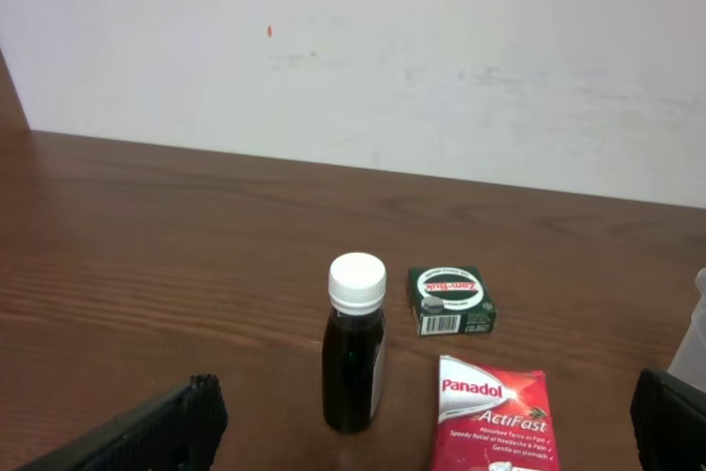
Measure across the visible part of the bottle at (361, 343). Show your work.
Actual size: about 3.3 cm
Endpoints: (324, 341), (383, 345)
Size in pixels = sqrt((383 - 324)^2 + (345 - 341)^2) = 59 px
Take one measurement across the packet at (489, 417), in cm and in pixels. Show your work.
Actual size: about 6.6 cm
Endpoints: (439, 417), (549, 417)
Size in pixels = 549 - 439 = 110 px
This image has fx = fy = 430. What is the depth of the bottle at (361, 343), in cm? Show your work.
Distance from the camera = focal length * actual size / size in pixels = 430 * 3.3 / 59 = 24.1 cm
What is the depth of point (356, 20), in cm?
51.2
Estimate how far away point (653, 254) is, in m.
0.493
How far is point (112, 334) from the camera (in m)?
0.314
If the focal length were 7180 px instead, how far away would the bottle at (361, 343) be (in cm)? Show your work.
Distance from the camera = focal length * actual size / size in pixels = 7180 * 3.3 / 59 = 401.6 cm
